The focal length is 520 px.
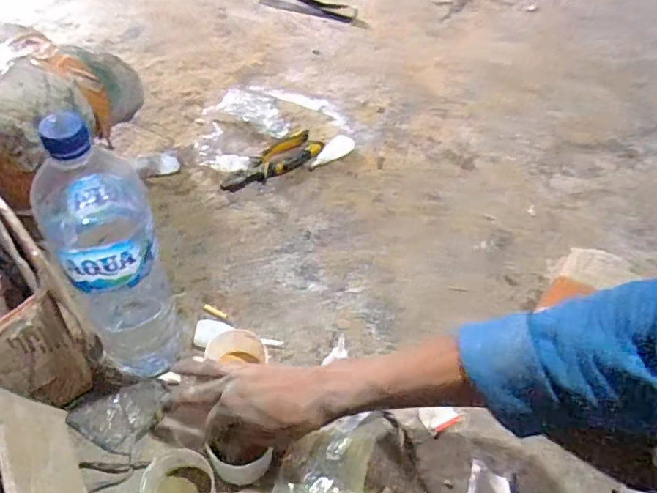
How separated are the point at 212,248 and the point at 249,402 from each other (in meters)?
0.301

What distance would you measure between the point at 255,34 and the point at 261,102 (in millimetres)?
243

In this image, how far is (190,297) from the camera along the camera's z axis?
0.629 metres

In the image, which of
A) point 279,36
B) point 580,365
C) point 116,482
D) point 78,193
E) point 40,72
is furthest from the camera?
point 279,36

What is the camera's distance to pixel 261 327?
23.96 inches

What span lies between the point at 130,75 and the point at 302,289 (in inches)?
15.53

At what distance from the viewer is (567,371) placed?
36.9 centimetres

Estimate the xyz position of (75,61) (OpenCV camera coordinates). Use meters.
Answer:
(-0.321, -0.234, 0.630)

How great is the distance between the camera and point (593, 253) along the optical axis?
0.602 meters

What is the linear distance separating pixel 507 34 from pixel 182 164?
743 mm

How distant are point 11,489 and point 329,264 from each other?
17.50 inches

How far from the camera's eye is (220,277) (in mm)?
654

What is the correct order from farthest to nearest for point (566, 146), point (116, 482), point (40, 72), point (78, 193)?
point (566, 146) > point (40, 72) > point (116, 482) > point (78, 193)

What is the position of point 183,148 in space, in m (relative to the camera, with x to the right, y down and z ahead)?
(-0.231, -0.154, 0.799)

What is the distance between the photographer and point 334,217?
0.737 metres

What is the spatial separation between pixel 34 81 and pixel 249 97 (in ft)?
1.165

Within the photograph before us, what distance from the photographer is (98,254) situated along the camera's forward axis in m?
0.381

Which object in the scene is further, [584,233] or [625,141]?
[625,141]

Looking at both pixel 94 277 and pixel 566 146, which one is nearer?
pixel 94 277

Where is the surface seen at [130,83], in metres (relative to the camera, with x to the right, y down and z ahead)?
(-0.282, -0.230, 0.712)

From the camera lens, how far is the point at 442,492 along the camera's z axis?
51.2 cm

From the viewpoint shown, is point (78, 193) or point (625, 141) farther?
point (625, 141)

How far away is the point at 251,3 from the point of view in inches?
44.06
